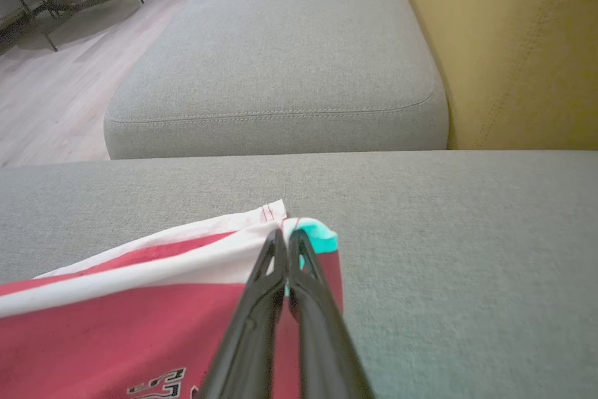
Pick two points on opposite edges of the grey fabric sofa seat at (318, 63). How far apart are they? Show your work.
Actual span ≈ 49.1 cm
Edge pixels: (133, 69), (432, 60)
Apparent span = √((432 − 133)² + (69 − 60)²) = 299 px
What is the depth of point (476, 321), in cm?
16.2
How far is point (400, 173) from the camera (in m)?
0.246
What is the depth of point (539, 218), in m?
0.200
